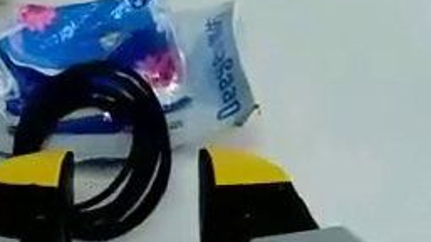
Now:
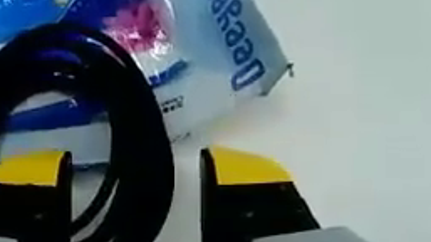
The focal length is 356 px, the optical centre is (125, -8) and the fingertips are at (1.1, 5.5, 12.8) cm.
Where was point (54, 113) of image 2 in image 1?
[92, 122]
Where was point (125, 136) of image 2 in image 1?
[141, 142]
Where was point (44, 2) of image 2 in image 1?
[93, 44]
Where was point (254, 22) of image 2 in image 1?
[239, 75]
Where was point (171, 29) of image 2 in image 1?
[182, 74]
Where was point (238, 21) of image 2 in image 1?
[229, 73]
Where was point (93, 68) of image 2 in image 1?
[124, 94]
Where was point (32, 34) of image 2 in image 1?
[83, 66]
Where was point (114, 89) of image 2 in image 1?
[138, 110]
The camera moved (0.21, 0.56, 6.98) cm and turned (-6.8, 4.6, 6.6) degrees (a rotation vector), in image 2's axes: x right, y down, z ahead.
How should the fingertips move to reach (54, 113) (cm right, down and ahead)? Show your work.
Same point in image 1: (92, 122)
Lens distortion: too large to triangulate
Depth by eye ≈ 15.0 cm
Right of the camera ≈ -3.2 cm
Down from the camera ≈ 5.4 cm
From the fingertips = (right, down, depth) - fingertips = (-3.2, 5.4, 15.0) - (1.1, 5.5, 12.8) = (-4.3, -0.1, 2.2) cm
If I closed now, would that point be between the fingertips? no
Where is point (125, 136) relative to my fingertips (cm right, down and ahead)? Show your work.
Same point in image 1: (141, 142)
Lens distortion: too large to triangulate
Depth by eye ≈ 12.4 cm
Right of the camera ≈ 0.0 cm
Down from the camera ≈ 5.3 cm
From the fingertips = (right, down, depth) - fingertips = (0.0, 5.3, 12.4) - (1.1, 5.5, 12.8) = (-1.1, -0.2, -0.4) cm
If I closed now, would that point be between the fingertips? yes
